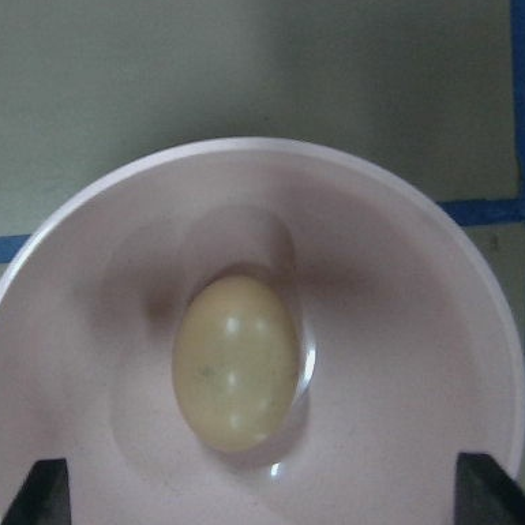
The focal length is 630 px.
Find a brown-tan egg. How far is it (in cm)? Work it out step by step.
Position in the image: (235, 360)
Opposite edges: (235, 276), (235, 452)
Span in pixels = 452 - 276 = 176 px
Physical span ≈ 5.7 cm
Distance = focal length · physical span / span in pixels = 630 · 5.7 / 176 = 20.4 cm
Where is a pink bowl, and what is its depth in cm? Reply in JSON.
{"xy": [411, 325], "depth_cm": 20.8}
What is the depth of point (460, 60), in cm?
21.5
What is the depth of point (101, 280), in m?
0.201
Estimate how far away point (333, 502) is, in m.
0.210
